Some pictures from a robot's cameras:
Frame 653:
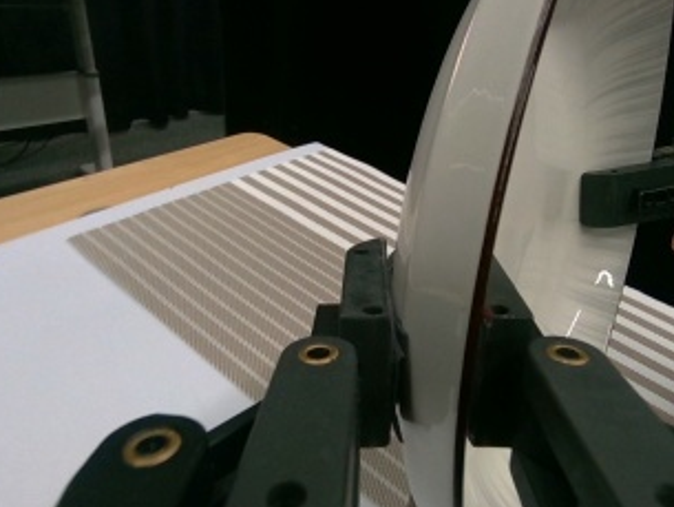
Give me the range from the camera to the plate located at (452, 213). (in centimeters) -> Close to 7.2 centimetres.
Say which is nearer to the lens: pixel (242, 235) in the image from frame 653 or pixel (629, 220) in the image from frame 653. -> Closer: pixel (629, 220) in the image from frame 653
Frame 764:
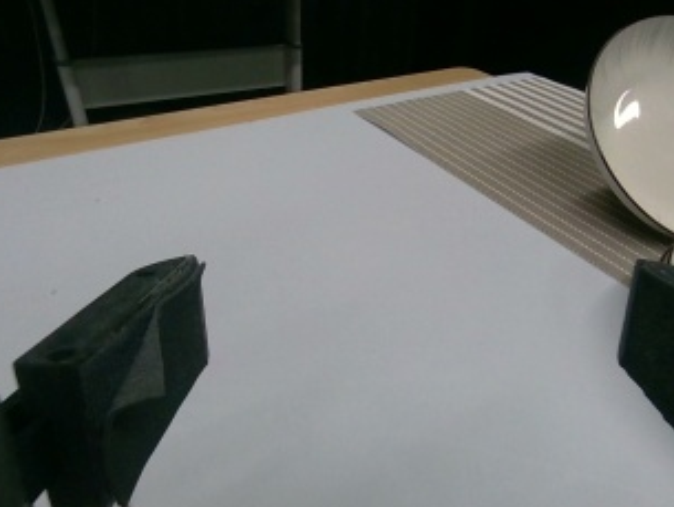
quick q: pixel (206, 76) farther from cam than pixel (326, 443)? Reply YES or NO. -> YES
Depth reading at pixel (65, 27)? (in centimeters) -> It's about 140.0 centimetres away.
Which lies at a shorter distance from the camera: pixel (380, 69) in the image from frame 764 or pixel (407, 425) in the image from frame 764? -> Pixel (407, 425) in the image from frame 764.
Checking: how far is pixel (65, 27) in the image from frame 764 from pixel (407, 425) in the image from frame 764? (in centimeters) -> Around 160.5 centimetres.
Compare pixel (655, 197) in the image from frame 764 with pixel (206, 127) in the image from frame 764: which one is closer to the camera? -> Pixel (655, 197) in the image from frame 764.
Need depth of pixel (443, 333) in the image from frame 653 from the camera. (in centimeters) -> Pixel (443, 333) in the image from frame 653 sits about 7.2 centimetres away.
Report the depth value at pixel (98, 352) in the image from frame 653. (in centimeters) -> Somewhere near 28.5 centimetres.
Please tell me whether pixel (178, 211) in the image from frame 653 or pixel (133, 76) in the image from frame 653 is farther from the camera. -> Pixel (133, 76) in the image from frame 653 is the more distant one.
